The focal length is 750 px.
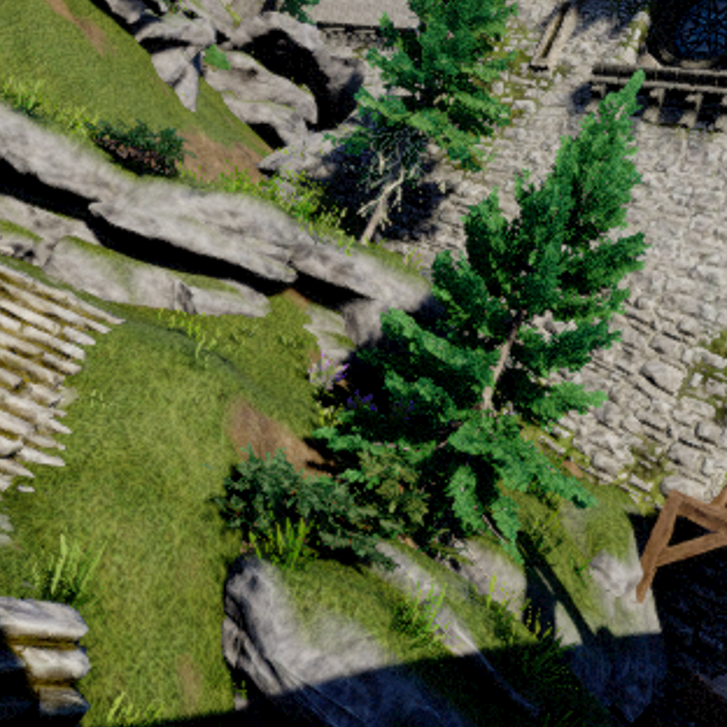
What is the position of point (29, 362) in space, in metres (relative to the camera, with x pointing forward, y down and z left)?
(9.85, -0.03, 4.34)

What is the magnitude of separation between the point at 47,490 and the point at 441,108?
50.8 ft

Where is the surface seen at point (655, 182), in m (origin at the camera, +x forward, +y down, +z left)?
(18.87, -4.69, -7.59)

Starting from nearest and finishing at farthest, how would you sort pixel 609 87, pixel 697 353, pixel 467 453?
pixel 467 453, pixel 697 353, pixel 609 87

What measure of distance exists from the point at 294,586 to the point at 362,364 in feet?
24.3

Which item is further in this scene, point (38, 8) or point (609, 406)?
point (38, 8)

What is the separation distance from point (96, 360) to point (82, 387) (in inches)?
21.9

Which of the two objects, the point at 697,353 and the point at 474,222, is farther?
the point at 697,353

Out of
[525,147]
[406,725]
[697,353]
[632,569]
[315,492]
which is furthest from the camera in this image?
[525,147]

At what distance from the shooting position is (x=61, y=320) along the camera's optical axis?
11.0 meters

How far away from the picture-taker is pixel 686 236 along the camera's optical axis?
1807 cm

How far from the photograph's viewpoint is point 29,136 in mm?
13762

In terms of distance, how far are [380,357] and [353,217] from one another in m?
11.1

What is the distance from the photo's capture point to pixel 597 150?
441 inches

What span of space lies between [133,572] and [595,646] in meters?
7.79

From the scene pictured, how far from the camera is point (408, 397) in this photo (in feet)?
34.8

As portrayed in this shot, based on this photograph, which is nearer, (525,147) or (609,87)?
(609,87)

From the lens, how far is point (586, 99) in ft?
67.9

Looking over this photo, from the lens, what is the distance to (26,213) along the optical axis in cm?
1429

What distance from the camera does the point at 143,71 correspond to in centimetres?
2357

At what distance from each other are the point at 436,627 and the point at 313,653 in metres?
1.42

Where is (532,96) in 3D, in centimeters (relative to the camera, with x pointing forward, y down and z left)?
(2180, -800, -508)

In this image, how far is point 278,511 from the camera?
9741mm
